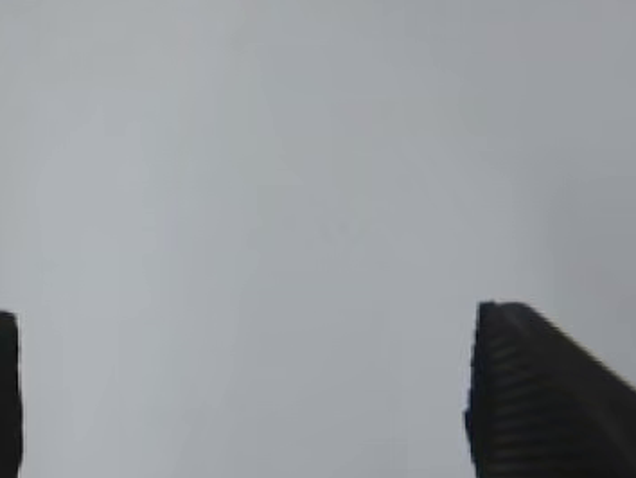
**Question:** Is the spot at (92, 24) or is the spot at (270, 353) the farther one from the camera? Answer in a sentence.
**Answer:** Given the spot at (92, 24) and the spot at (270, 353), the farther one from the lens is the spot at (92, 24).

**Question:** Tell me the distance from the viewpoint to the spot at (238, 40). Answer in a sentence.
**Answer:** The depth at the spot at (238, 40) is 47.2 cm.

**Question:** Report the point-to-point distance between the spot at (308, 128) and the spot at (372, 331). Answer in a sentence.
**Answer:** The 3D distance between the spot at (308, 128) and the spot at (372, 331) comes to 11.6 cm.

**Question:** Is the spot at (60, 389) in front of the spot at (308, 128), as seen from the camera? Reply YES or NO.
**Answer:** YES

